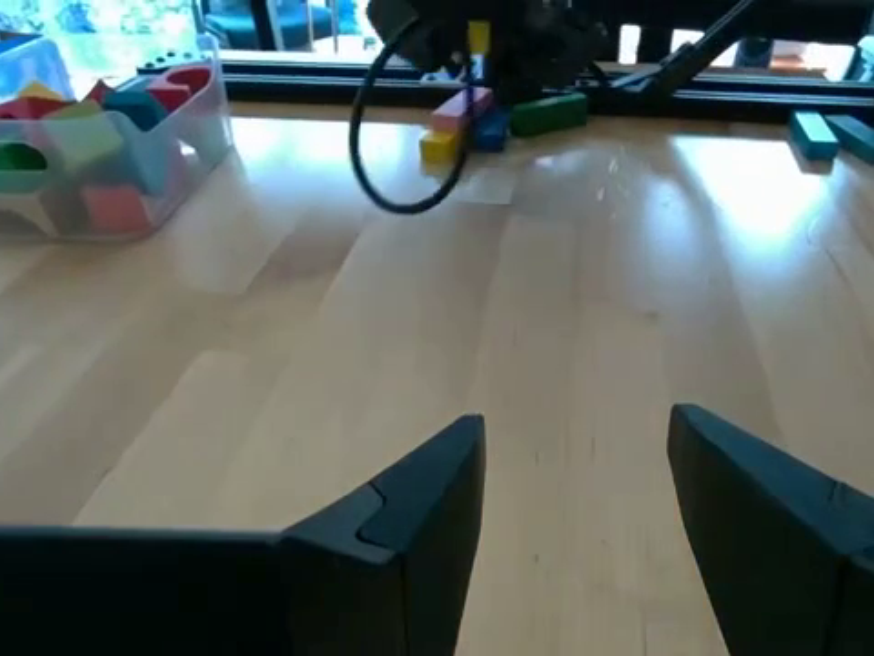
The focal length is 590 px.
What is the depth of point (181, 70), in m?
0.450
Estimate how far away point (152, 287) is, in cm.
34.2
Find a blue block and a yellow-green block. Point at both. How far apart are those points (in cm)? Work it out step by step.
Blue block: pixel (860, 137), depth ≈ 48.4 cm
Yellow-green block: pixel (81, 128), depth ≈ 33.4 cm
Offset across the image ≈ 54.0 cm
Depth offset = 48.4 - 33.4 = 15.0 cm
Distance = √(offset across the image² + depth offset²) = √(54.0² + 15.0²) = 56.0 cm
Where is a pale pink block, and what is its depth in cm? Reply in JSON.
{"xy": [448, 117], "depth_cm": 47.9}
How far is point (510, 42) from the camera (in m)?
0.384
